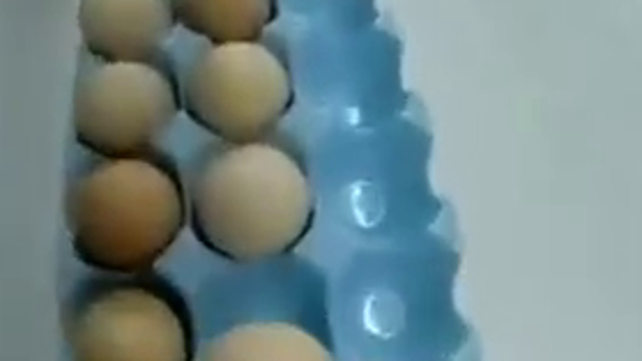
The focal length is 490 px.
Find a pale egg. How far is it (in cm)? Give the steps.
Pixel: (125, 97)
Endpoints: (74, 108), (173, 108)
Apparent span = 173 - 74 = 99 px
Actual span: about 3.9 cm
Distance = focal length * actual span / apparent span = 490 * 3.9 / 99 = 19.3 cm
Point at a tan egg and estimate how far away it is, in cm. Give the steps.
Pixel: (238, 83)
Endpoints: (204, 55), (272, 124)
Apparent span = sqrt((272 - 204)^2 + (124 - 55)^2) = 97 px
Actual span: about 3.7 cm
Distance = focal length * actual span / apparent span = 490 * 3.7 / 97 = 18.7 cm
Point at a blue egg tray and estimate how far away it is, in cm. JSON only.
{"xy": [364, 281], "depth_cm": 16.0}
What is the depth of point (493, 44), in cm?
23.6
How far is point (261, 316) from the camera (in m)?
0.158
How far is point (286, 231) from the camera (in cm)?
15.3
